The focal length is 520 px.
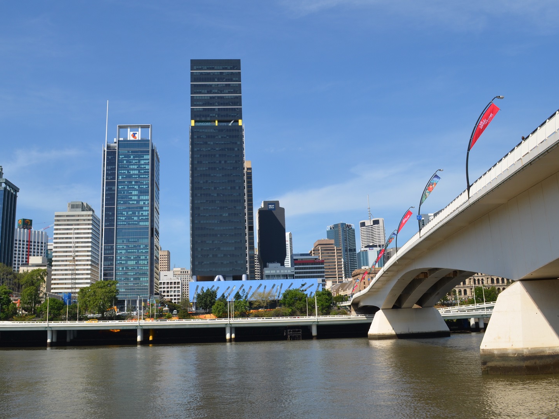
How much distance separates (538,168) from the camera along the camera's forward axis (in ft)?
91.6

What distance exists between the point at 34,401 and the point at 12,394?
377 cm

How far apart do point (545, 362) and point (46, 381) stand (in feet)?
110

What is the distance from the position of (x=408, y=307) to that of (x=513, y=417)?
59.3 m

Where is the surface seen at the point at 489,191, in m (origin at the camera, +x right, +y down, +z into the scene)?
(12.48, -1.05, 31.98)

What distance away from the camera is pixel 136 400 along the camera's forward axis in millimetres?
28817

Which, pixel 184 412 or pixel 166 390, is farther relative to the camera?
pixel 166 390

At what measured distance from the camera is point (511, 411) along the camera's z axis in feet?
75.4

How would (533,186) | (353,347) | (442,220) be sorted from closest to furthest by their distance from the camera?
(533,186), (442,220), (353,347)

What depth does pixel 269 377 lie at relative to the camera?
3769 centimetres

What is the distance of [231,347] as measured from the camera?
75200 mm

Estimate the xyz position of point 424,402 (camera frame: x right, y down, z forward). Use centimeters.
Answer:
(705, 944, 2595)

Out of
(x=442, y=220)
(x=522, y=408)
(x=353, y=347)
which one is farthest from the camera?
(x=353, y=347)

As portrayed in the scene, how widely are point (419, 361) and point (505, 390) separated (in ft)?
55.3

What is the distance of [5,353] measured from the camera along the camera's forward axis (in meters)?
69.6

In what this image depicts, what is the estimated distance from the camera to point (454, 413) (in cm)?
2323

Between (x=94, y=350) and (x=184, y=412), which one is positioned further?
(x=94, y=350)

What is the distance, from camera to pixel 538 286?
3246 cm

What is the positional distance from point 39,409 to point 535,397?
81.1ft

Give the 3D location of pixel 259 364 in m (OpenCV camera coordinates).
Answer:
(-1.88, 14.05, 47.13)

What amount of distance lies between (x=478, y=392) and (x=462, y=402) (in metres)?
2.80

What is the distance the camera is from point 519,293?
106 feet

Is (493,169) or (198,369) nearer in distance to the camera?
(493,169)
